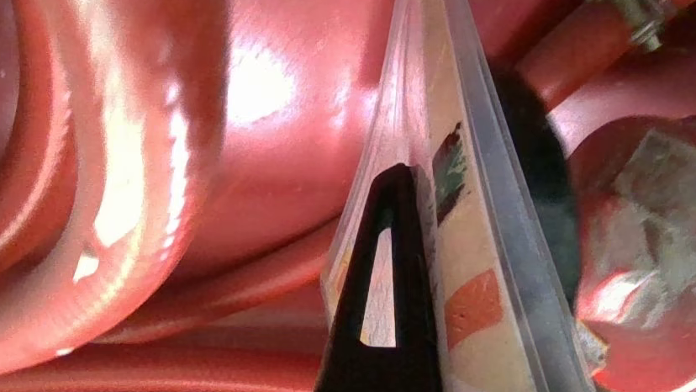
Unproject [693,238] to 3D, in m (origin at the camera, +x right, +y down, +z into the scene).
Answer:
(0.096, 0.012, 0.145)

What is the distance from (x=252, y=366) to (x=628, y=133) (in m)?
0.21

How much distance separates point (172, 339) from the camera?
288 millimetres

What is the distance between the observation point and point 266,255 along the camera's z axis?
0.968ft

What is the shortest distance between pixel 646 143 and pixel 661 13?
38mm

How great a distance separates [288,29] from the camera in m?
0.19

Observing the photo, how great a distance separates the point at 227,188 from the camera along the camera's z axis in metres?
0.25

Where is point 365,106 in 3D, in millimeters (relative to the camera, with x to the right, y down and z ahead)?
(8, -36, 219)

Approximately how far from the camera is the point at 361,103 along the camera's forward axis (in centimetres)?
21.8

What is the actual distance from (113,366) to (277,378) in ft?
0.26

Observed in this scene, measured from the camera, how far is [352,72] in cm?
20.5

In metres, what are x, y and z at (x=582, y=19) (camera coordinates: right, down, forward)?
(0.074, -0.055, 0.167)

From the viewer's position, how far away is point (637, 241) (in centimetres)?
15.2

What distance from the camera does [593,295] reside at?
159 mm

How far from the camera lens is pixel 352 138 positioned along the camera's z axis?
23.2 cm
